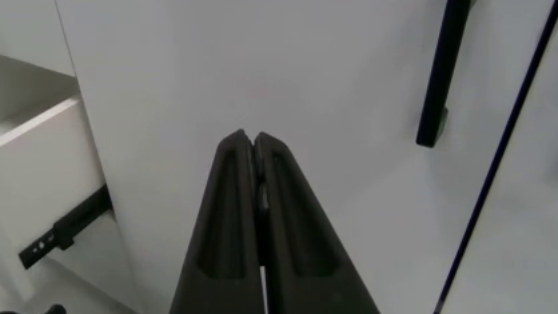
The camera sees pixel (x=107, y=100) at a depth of 17.2 in.
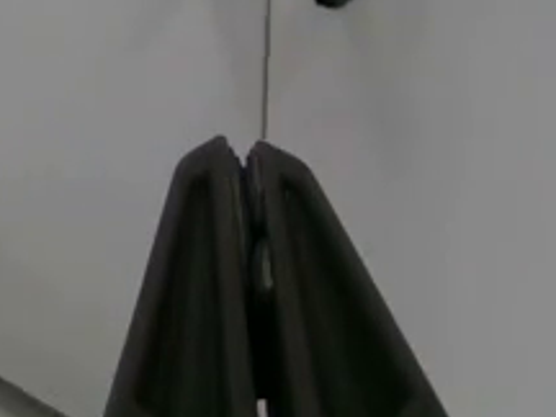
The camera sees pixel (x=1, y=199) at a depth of 25.1 in.
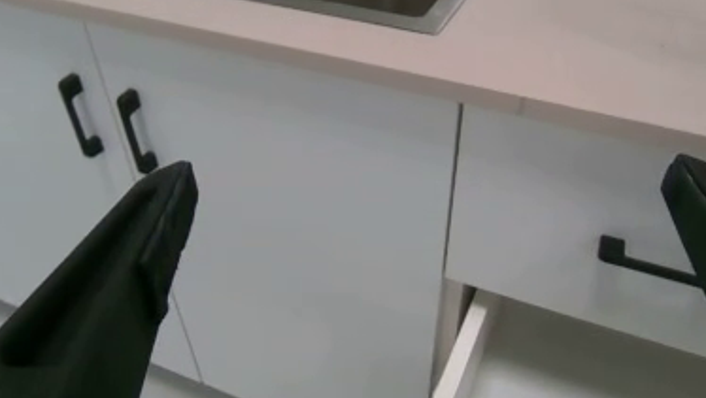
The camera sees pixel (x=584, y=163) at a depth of 19.1 in.
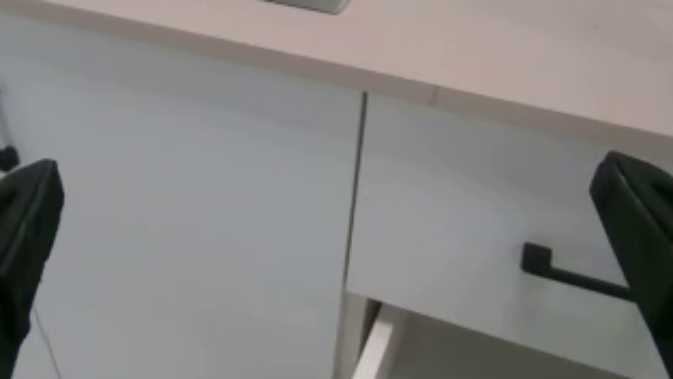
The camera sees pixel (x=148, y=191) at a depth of 24.9 in.
